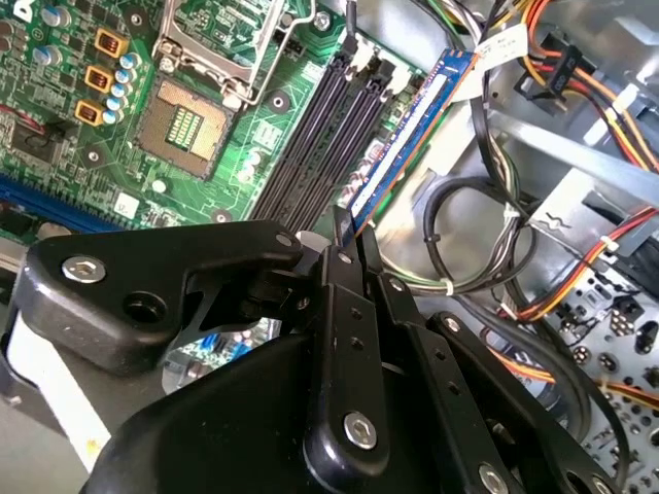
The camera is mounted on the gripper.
Depth ordering question: point (x=569, y=389) in front of the ram at pixel (x=412, y=134) relative to the camera? Return a boolean. Answer: False
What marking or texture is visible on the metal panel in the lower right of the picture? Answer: The metal panel is perforated with many round holes.
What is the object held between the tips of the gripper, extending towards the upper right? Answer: A RAM memory module
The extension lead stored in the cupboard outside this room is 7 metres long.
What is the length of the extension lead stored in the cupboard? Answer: The extension lead is 7 metres long.
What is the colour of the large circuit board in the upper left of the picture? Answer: The circuit board is green.
